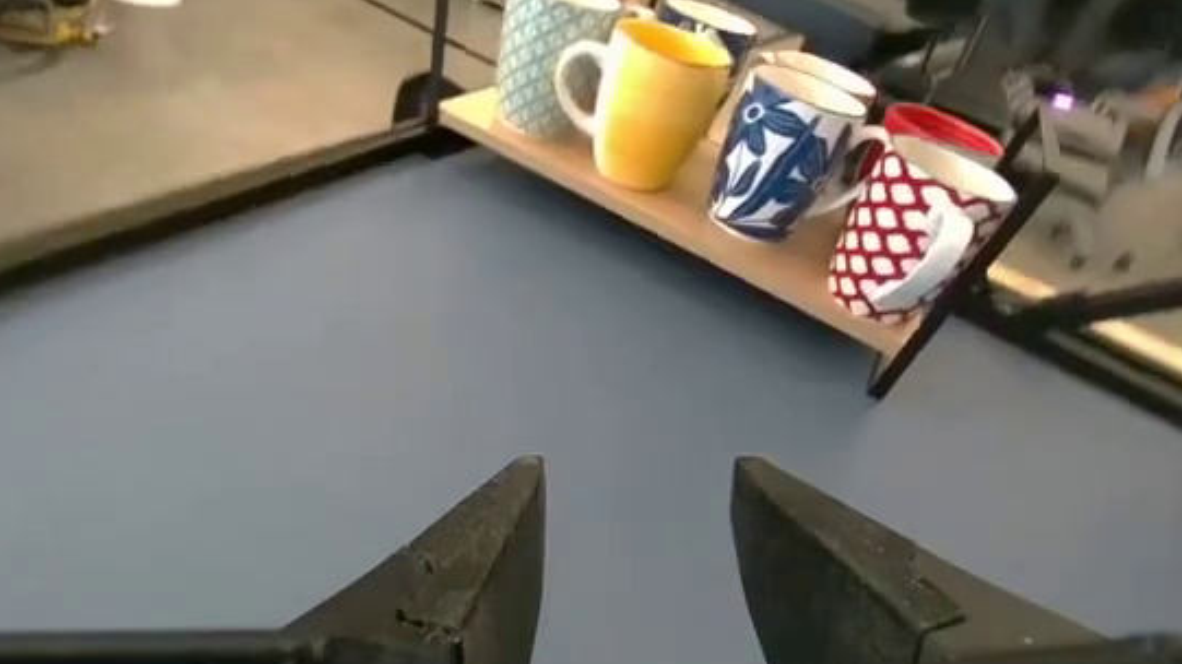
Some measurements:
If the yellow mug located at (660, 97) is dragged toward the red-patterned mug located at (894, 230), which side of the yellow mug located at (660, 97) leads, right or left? Right
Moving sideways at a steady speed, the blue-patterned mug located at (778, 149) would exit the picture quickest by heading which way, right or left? Right
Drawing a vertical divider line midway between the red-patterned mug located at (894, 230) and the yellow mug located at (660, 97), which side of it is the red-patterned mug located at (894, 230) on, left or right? Right
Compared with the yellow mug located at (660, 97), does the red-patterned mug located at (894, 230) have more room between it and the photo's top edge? Yes
